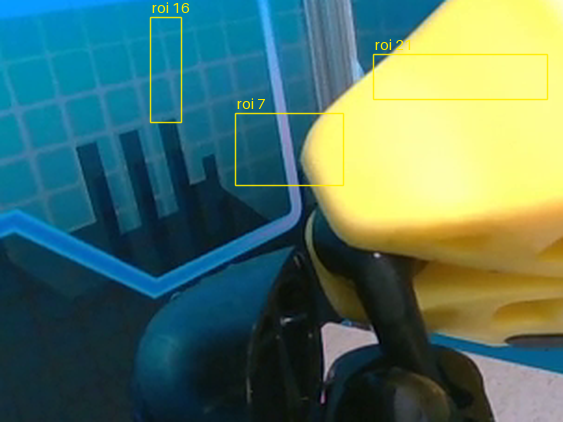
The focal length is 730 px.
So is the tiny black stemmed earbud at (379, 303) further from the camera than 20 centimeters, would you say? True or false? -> False
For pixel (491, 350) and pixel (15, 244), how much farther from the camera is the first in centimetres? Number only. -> 17.3
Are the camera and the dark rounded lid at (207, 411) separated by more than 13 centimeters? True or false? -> False
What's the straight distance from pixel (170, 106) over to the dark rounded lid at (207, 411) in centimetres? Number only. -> 65.5
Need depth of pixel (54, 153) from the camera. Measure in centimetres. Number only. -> 62.7
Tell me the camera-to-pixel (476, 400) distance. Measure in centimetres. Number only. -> 7.6
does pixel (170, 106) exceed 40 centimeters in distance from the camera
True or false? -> True
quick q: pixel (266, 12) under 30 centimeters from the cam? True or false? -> False
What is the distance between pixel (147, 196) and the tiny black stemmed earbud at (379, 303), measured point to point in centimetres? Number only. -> 63.0
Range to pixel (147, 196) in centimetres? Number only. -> 69.5
